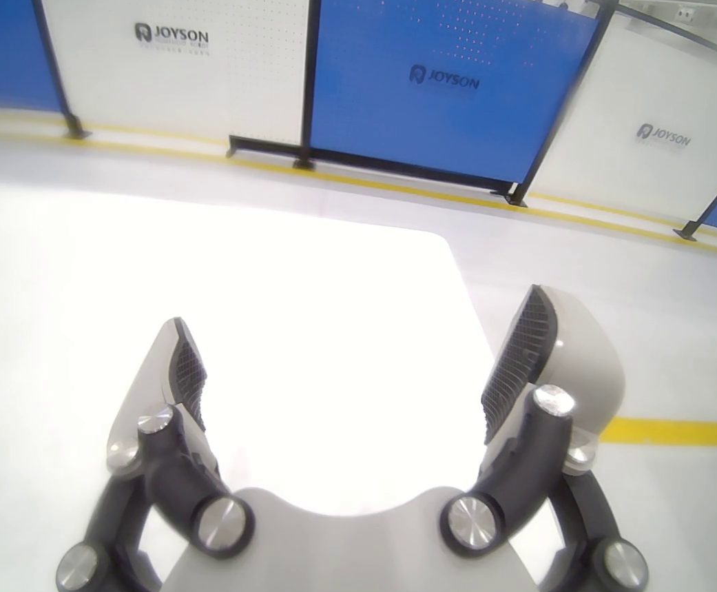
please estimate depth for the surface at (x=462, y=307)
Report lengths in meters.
Approx. 0.434 meters
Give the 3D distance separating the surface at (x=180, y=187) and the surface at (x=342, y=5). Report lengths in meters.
Approx. 1.227 meters
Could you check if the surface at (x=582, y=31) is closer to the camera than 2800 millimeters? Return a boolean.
True
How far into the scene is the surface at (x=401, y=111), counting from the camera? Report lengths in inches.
Approx. 75.3 inches
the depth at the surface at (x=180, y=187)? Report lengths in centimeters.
Approx. 172.4 centimeters
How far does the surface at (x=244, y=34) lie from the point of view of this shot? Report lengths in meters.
Approx. 1.677 meters
